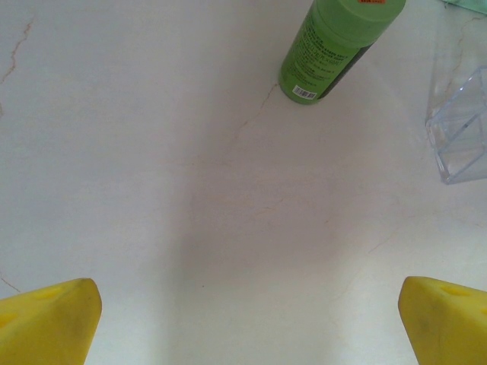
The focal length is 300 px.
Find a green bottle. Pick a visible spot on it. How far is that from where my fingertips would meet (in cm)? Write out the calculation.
Where the fingertips would meet: at (248, 293), depth ~ 9.4 cm
Green bottle: at (338, 30), depth ~ 17.9 cm
Ahead = object depth - fingertip depth = 17.9 - 9.4 = 8.5 cm
Right of the fingertips ~ 5.6 cm
Down from the fingertips ~ -12.7 cm
Total distance = sqrt(ahead**2 + right**2 + down**2) = sqrt(8.5**2 + 5.6**2 + (-12.7)**2) = 16.3 cm
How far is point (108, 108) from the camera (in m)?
0.238
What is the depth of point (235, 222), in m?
0.236
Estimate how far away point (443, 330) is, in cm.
7.5
